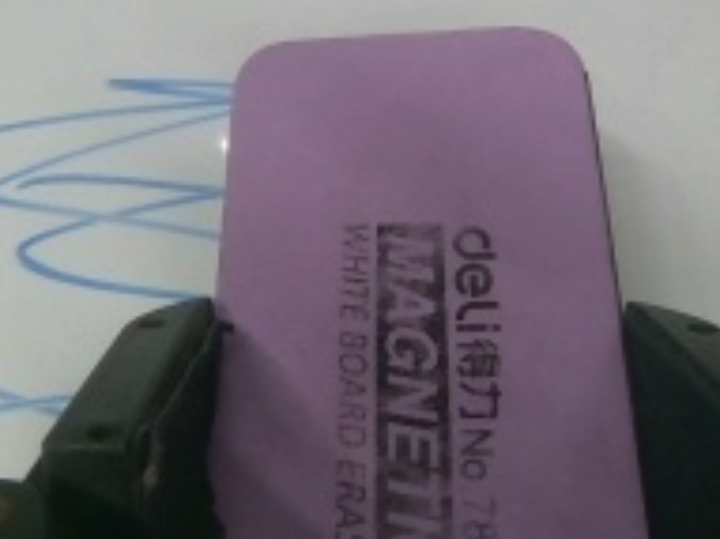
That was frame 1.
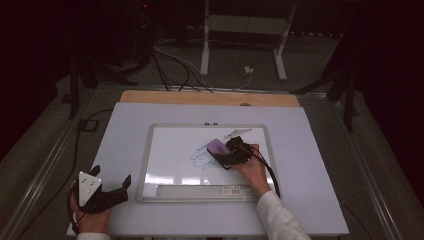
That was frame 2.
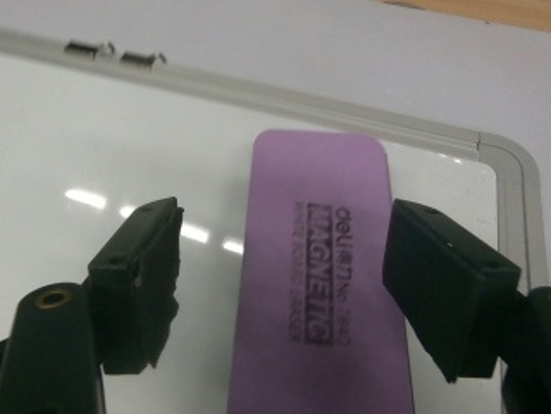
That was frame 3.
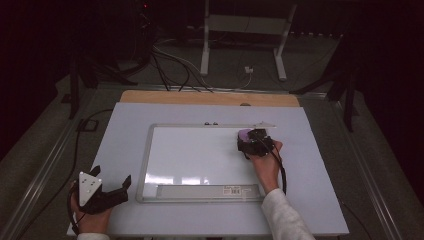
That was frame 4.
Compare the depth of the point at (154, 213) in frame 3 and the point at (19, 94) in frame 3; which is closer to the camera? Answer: the point at (154, 213) in frame 3
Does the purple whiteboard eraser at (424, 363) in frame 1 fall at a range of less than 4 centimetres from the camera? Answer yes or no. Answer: no
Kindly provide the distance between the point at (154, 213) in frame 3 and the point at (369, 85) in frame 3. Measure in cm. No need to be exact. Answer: 17 centimetres
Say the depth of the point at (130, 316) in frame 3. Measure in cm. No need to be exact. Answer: 7 centimetres
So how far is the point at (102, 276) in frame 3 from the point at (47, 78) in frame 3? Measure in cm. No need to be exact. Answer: 17 centimetres
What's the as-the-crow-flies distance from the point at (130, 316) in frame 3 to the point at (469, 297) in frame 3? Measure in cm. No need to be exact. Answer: 6 centimetres
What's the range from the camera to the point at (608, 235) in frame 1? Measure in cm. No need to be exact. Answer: 9 centimetres
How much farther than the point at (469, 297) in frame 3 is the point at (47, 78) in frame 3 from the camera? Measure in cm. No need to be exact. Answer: 12 centimetres
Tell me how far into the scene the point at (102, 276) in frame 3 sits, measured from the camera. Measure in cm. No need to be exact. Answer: 6 centimetres
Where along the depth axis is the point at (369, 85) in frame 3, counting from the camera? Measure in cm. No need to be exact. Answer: 21 centimetres
